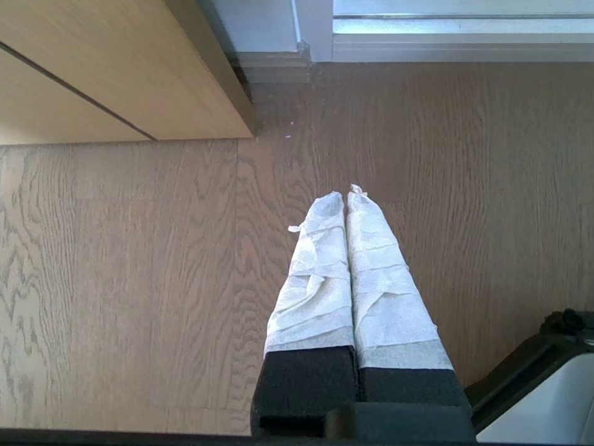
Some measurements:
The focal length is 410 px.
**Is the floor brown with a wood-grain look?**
Yes, it is.

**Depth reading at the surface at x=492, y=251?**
Estimated at 61.8 centimeters.

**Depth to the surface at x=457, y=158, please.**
Around 62.9 centimeters.

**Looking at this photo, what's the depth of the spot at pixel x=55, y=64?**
I'd say 37.6 centimeters.

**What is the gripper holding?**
Nothing.

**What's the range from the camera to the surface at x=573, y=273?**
Its depth is about 60.9 centimeters.

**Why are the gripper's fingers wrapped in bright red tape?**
The wrapping on the gripper's fingers is white, not red.

